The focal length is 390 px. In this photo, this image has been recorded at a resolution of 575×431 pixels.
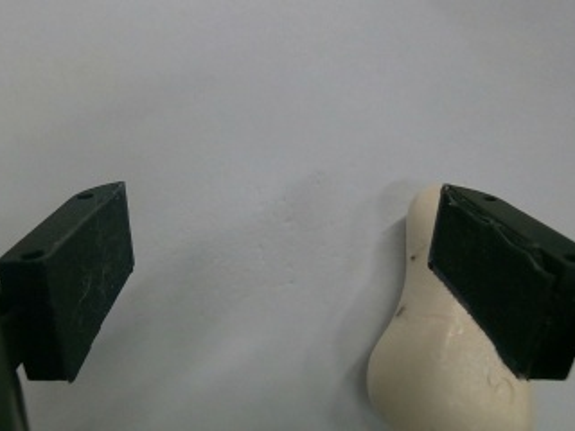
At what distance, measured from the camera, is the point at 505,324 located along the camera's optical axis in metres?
0.081

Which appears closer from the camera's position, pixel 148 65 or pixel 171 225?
pixel 171 225

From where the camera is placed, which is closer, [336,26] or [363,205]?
[363,205]

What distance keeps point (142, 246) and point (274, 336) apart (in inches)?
2.15

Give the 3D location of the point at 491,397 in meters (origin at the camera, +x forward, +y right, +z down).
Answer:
(0.114, 0.057, 0.051)

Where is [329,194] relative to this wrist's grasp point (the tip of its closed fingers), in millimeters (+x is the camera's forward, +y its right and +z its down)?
(55, 21, -4)

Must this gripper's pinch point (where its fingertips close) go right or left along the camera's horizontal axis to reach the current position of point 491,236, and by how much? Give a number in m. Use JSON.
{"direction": "right", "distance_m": 0.046}

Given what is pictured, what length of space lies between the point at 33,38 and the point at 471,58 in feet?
0.740

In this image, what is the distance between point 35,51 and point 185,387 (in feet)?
0.472

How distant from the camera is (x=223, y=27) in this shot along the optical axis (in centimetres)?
18.6

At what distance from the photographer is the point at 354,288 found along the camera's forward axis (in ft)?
0.489

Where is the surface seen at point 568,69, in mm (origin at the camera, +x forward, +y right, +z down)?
(253, 173, -90)

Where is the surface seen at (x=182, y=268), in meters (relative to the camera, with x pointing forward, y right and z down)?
(0.133, -0.037, 0.018)

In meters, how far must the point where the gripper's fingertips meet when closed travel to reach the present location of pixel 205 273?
0.044

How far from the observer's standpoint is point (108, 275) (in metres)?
0.086

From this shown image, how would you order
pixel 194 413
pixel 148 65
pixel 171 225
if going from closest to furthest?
pixel 194 413, pixel 171 225, pixel 148 65

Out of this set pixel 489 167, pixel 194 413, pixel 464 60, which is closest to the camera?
pixel 194 413

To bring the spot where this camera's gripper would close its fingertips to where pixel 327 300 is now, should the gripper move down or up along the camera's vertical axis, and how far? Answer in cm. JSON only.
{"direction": "down", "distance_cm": 3.6}

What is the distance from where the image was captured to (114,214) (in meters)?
0.089

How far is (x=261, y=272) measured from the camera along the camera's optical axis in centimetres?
14.1

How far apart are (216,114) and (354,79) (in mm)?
75

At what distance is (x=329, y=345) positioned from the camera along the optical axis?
137mm

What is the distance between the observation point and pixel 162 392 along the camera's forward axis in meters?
0.116

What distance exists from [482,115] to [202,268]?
168 millimetres

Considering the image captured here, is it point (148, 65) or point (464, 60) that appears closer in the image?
point (148, 65)

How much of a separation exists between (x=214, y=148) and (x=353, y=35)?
10.9cm

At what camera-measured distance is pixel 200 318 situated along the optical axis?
12.8 cm
